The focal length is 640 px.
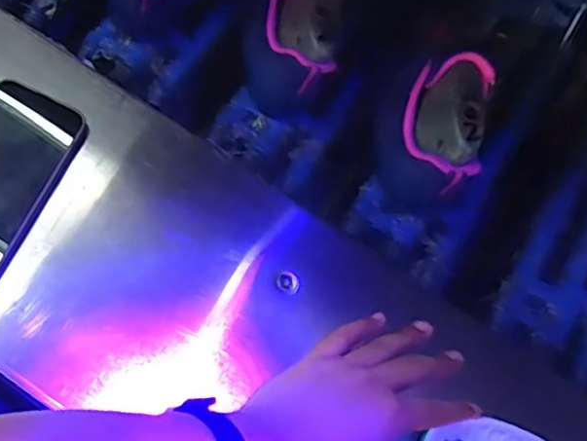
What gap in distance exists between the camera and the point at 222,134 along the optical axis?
0.582 m

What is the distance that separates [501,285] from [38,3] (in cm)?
48.9

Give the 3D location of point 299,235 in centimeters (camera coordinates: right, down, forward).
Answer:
(0.1, 1.4, 58.2)

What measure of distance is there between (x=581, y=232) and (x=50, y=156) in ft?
1.565

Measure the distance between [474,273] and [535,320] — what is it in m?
0.061

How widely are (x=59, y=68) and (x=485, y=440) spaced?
430mm

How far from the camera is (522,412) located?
0.507 m

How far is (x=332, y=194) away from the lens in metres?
0.596

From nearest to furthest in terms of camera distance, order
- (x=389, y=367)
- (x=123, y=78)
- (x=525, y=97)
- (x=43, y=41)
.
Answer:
(x=389, y=367) < (x=43, y=41) < (x=123, y=78) < (x=525, y=97)

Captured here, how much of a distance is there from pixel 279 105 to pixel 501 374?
0.286 m

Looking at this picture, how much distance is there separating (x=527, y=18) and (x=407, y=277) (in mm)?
324

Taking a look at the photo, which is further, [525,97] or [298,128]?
[525,97]

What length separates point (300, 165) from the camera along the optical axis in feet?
1.968

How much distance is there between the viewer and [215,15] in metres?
0.638

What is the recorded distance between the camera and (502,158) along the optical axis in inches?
26.58

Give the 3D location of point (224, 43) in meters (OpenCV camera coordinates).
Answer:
(-0.068, -0.165, 0.612)

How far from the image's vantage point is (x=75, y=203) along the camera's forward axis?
483 millimetres

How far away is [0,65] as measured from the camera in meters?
0.496

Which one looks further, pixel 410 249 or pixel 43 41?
pixel 410 249

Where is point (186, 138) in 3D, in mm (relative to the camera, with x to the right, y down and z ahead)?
(-91, -68, 531)

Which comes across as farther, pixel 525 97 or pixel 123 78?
pixel 525 97

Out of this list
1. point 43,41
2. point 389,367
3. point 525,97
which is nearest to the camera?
point 389,367

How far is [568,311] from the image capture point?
2.042ft
